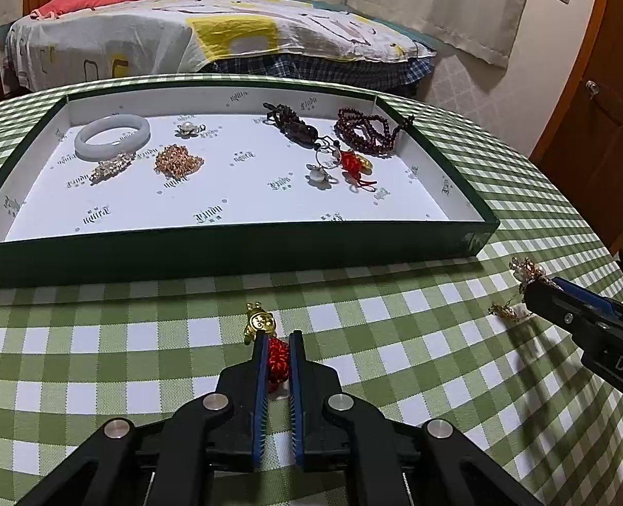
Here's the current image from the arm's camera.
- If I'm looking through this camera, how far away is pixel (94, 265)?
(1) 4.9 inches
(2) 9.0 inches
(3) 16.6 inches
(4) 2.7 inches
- 1
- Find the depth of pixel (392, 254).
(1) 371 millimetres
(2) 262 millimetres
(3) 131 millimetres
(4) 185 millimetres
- 4
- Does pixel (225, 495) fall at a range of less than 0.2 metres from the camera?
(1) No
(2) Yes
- 2
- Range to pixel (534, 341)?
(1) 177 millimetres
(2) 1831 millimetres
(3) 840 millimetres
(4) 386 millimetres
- 1
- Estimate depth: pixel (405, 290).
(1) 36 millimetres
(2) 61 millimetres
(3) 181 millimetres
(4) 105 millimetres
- 3
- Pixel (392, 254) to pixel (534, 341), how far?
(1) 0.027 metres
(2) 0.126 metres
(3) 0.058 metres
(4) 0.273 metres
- 2
